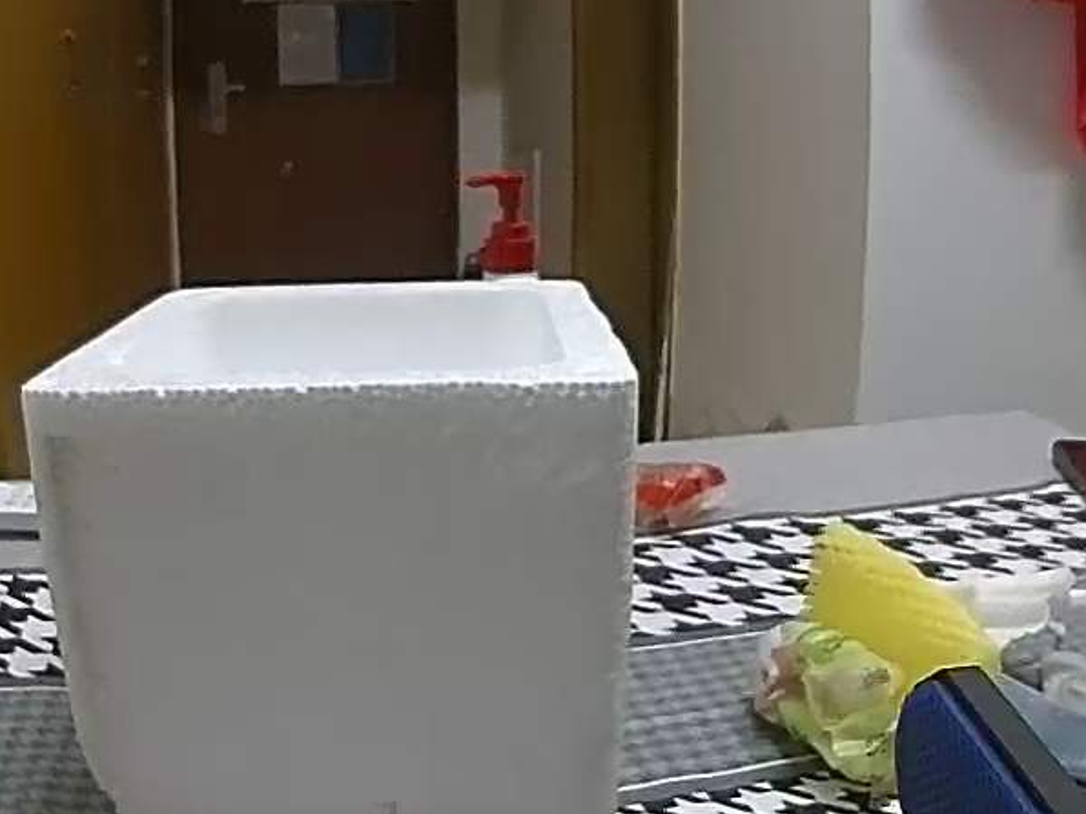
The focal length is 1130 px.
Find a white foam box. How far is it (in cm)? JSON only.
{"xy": [334, 525], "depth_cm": 31.5}
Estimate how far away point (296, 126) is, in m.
4.043
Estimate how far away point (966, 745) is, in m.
0.093
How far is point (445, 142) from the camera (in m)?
4.129
